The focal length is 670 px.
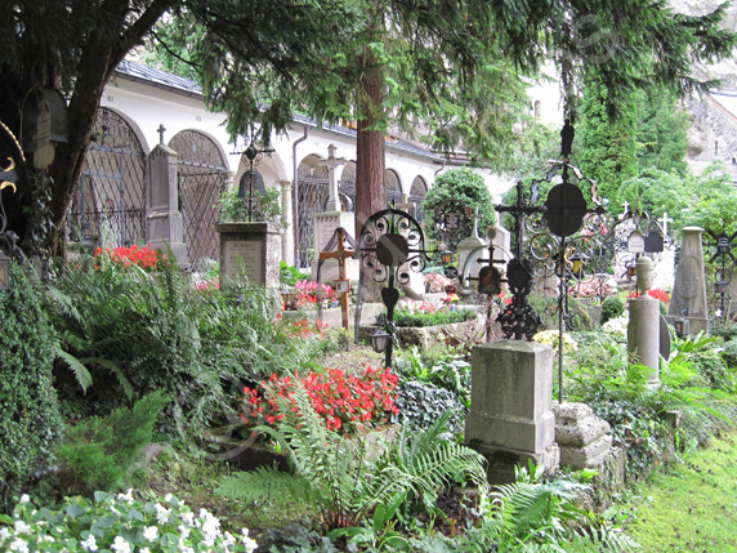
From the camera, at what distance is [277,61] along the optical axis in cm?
578

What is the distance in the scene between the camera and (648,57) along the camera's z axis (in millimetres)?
4924

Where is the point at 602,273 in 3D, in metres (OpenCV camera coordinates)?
(5.41, -0.06, 15.52)

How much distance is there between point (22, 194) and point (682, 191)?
2241 cm

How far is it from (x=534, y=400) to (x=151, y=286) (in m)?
2.95

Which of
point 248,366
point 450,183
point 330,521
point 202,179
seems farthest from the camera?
point 450,183

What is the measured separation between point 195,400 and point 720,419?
5.42 m

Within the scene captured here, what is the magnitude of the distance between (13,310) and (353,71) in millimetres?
4165

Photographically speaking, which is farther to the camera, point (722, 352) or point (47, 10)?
point (722, 352)

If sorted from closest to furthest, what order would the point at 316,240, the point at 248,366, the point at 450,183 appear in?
the point at 248,366
the point at 316,240
the point at 450,183

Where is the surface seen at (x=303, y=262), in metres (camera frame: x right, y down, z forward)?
(-1.89, -0.41, 19.47)

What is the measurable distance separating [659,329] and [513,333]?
10.1 ft

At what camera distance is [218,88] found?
258 inches

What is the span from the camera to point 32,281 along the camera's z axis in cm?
476

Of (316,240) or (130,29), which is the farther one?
(316,240)

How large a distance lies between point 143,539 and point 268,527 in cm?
101

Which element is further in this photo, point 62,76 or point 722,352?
point 722,352

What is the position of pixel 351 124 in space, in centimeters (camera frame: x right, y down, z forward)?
(-33, -284, 1259)

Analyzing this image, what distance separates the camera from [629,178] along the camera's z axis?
25.6 metres

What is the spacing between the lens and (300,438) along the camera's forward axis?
3.86 m

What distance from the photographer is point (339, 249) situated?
10376 mm

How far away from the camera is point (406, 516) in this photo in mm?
3743

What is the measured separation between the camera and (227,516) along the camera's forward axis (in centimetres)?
371
